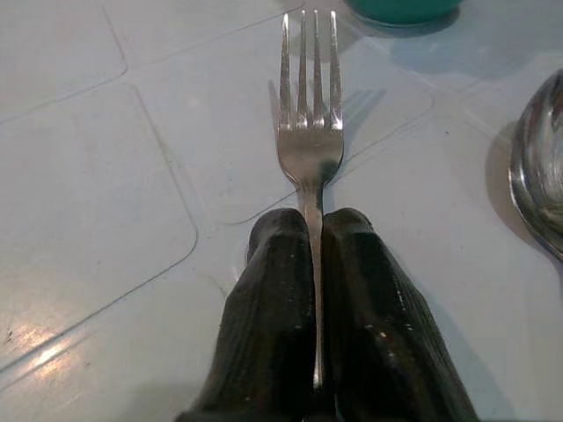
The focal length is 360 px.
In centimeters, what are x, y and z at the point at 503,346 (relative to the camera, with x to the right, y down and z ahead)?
(5.9, 3.7, 9.3)

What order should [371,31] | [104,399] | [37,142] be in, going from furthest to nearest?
[371,31] → [37,142] → [104,399]

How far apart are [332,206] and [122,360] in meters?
0.08

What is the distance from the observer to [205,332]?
9.9 cm

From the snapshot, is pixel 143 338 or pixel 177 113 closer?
pixel 143 338

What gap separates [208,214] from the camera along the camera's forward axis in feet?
0.40

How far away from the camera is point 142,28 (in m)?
0.18

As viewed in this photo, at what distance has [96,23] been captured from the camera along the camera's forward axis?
0.19 metres

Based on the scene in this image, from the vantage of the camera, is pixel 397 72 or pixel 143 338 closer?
pixel 143 338

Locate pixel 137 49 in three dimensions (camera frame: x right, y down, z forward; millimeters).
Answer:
(-68, -74, 171)

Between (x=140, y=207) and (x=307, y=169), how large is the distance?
5.9 centimetres

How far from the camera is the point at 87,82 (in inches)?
6.31

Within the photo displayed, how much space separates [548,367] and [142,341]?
106 millimetres

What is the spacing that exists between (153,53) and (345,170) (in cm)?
11.1

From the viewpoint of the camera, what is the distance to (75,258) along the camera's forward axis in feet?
0.37

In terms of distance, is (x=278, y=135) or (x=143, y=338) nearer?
(x=143, y=338)

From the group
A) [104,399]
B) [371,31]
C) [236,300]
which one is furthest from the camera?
[371,31]

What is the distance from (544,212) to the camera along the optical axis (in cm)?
10.8

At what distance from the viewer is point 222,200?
12.3 centimetres

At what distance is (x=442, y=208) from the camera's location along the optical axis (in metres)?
0.12

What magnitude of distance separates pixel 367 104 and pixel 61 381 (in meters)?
0.14

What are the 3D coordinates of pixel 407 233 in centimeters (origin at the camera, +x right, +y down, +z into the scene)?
(4.1, 0.9, 11.4)
